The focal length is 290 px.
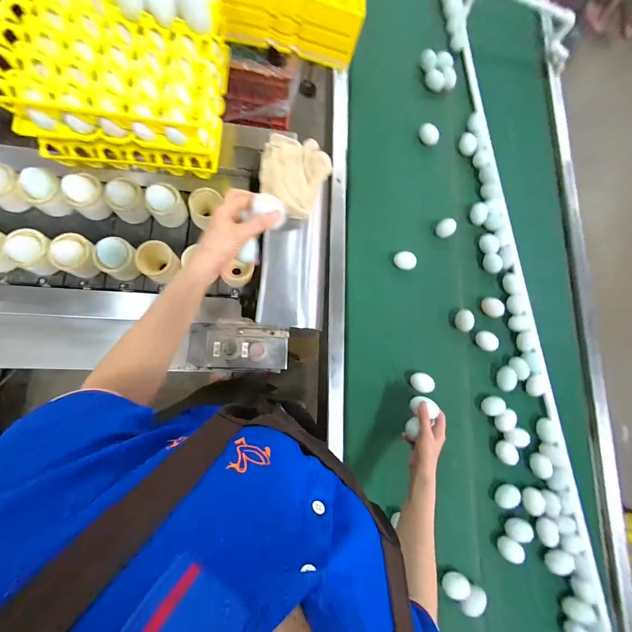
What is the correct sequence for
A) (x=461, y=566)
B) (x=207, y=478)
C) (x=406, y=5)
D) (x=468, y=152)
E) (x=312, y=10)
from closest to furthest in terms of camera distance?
(x=207, y=478) → (x=312, y=10) → (x=461, y=566) → (x=468, y=152) → (x=406, y=5)

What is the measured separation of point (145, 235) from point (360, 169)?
608 millimetres

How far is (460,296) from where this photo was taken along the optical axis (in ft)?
2.532

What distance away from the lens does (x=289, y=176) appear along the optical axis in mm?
472

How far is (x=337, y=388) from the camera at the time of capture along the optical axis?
65.4 cm

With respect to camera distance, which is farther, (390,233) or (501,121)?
(501,121)

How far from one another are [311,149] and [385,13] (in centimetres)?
109.1

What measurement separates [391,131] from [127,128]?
0.710m

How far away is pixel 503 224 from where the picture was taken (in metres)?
0.802

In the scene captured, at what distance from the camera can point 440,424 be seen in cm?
60.3

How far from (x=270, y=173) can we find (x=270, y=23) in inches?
13.49

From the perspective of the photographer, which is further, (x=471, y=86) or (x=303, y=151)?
(x=471, y=86)

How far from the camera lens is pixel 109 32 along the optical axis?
433 mm

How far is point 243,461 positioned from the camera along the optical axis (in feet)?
0.745

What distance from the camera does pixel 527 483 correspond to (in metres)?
0.692

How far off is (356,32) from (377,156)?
306mm

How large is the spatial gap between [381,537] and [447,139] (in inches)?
37.19

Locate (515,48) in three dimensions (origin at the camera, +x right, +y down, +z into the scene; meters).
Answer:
(0.730, -0.978, 1.045)

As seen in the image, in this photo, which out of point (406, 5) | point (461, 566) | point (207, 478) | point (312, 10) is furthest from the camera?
point (406, 5)

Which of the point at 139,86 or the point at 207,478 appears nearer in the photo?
the point at 207,478

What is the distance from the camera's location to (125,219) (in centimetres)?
51.6

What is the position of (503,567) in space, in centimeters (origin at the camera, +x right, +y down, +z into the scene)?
(42.6, 57.1, 65.0)

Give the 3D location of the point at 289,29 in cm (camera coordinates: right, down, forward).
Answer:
(-5.3, -56.5, 56.5)
